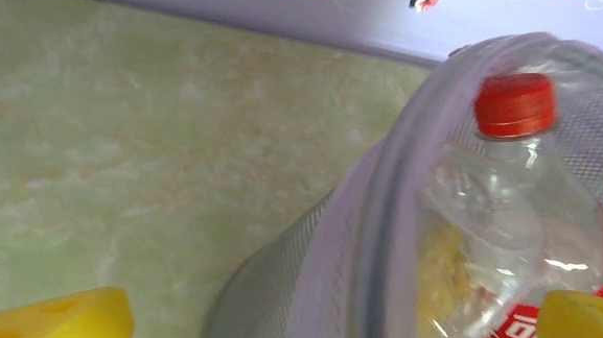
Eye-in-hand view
The span of the red cap at x=513, y=106 from edge to edge is 3.0 cm.
The estimated depth of the red cap at x=513, y=106 from the camera is 15.3 cm.
